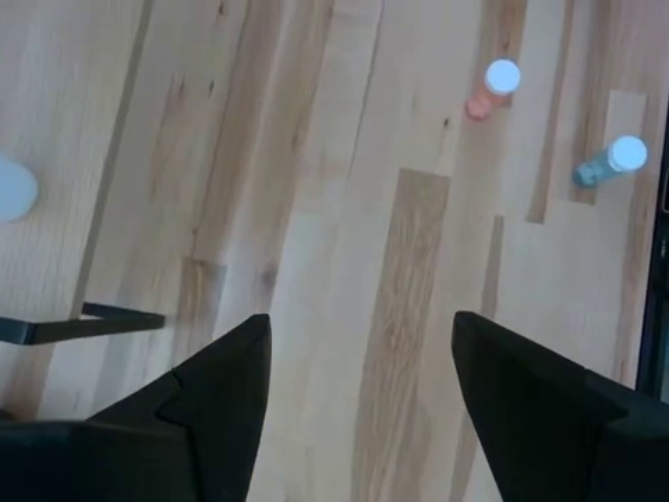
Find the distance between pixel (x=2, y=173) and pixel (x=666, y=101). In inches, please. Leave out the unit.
20.6

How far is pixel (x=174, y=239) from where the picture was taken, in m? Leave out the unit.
0.392

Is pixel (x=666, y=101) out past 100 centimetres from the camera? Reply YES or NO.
NO

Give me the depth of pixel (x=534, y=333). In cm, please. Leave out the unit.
39.5

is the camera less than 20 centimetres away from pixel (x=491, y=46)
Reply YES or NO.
NO

